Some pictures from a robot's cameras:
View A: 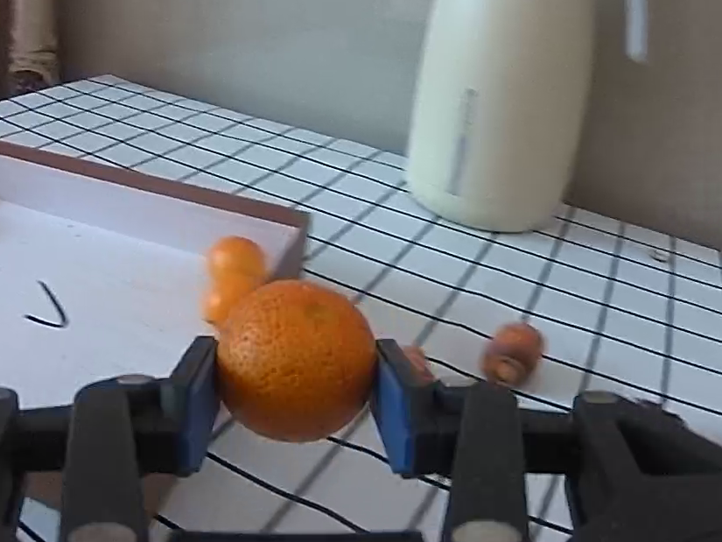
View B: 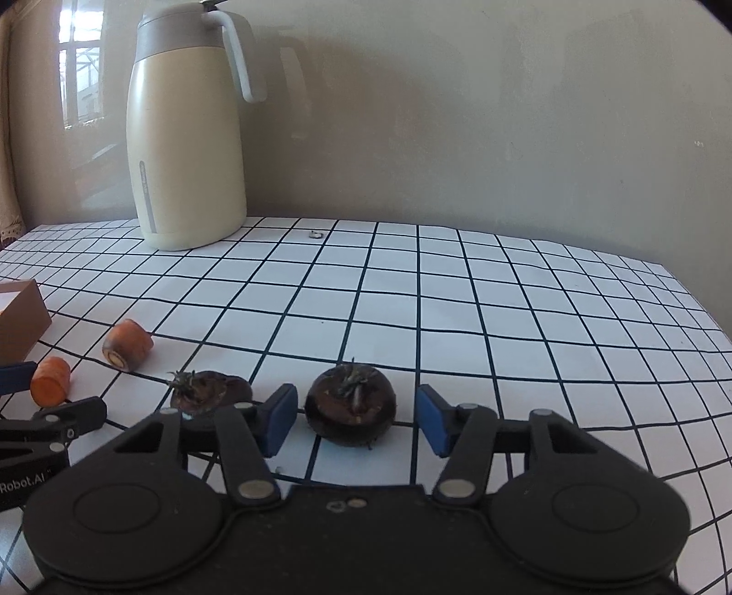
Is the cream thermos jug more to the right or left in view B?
left
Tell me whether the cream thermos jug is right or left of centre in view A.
right
